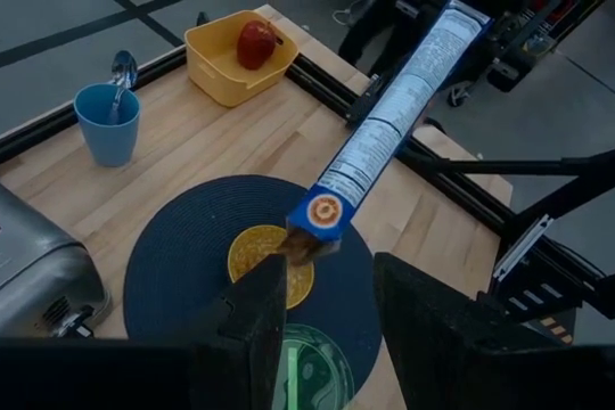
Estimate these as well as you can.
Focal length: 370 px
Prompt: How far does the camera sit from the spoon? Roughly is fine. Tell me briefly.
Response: In this image, the depth of the spoon is roughly 49 cm.

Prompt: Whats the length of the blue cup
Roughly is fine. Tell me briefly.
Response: Along its longest axis, the blue cup measures 11 cm.

